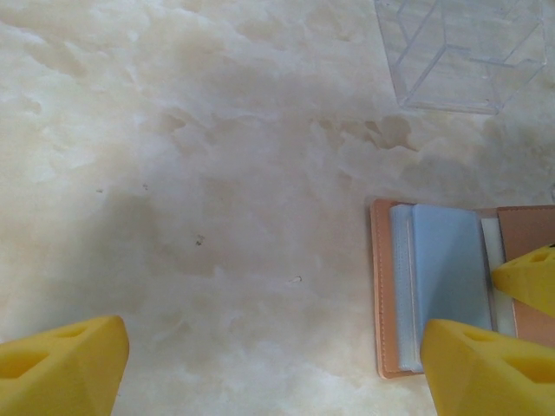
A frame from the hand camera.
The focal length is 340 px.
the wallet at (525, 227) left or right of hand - Right
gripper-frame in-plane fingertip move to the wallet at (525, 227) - Right by 17 cm / down by 4 cm
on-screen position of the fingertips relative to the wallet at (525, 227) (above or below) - Below
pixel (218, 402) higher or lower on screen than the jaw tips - Lower
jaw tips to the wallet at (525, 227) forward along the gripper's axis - 14 cm
